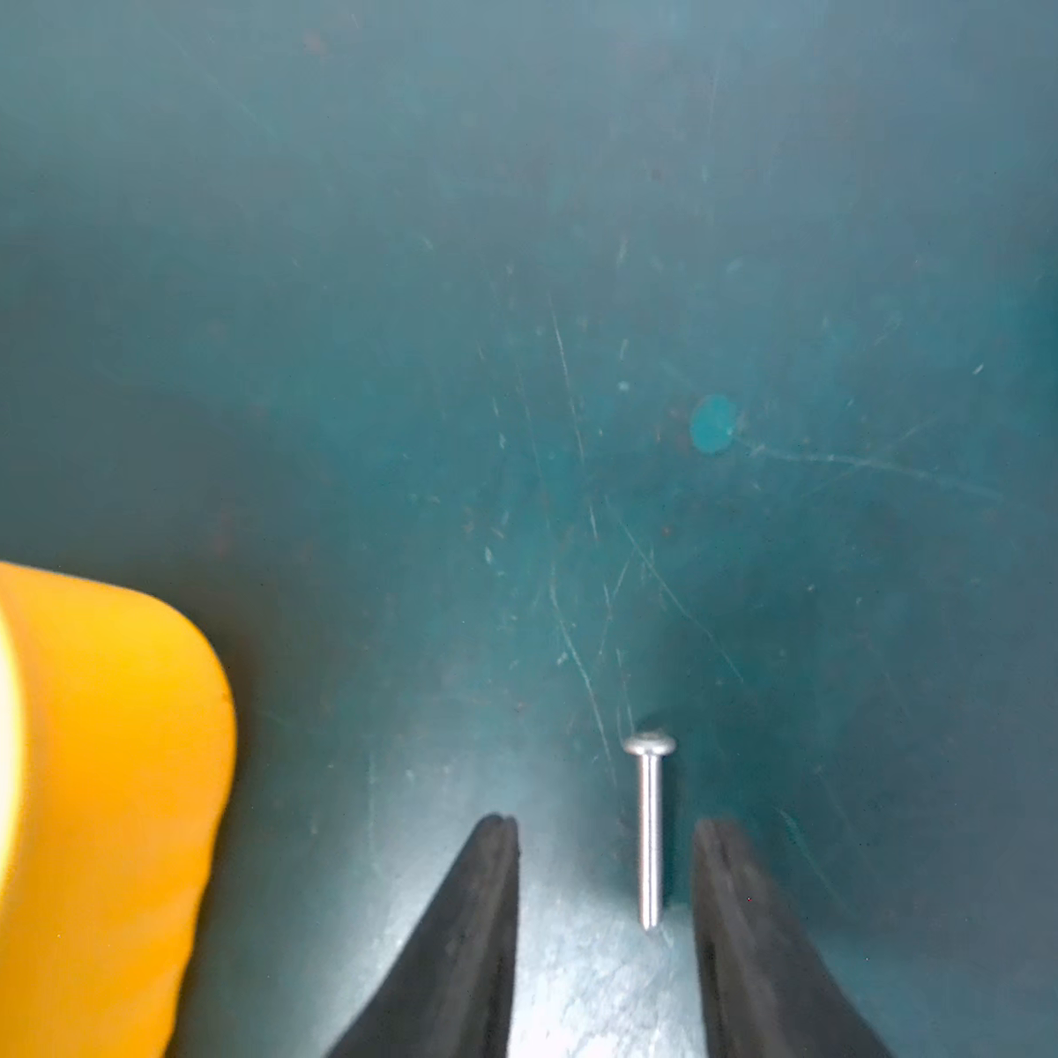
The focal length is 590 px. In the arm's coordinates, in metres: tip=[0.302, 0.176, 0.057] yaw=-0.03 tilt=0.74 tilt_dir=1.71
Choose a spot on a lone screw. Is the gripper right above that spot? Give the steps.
Lone screw: at (650, 826)
Spot straight below the gripper: (610, 808)
Error right in the image ≈ 0.009 m
Error up in the image ≈ -0.003 m
Image right, in the arm's axes = (cos(yaw), sin(yaw)) = (cos(-0.03), sin(-0.03)) = (1.000, -0.030)
Image up, in the arm's axes = (-sin(yaw), cos(yaw)) = (0.030, 1.000)
Move = error right × image right + error up × image up = 0.009 × (1.000, -0.030) + (-0.003) × (0.030, 1.000) = (0.009, -0.003) m
Goal = tip + move = (0.302, 0.176) + (0.009, -0.003) = (0.311, 0.173) m
Length of the move = √(0.009² + (-0.003)²) = 0.009 m
Lined up (within 0.02 m)? 0.009 < 0.02, so yes
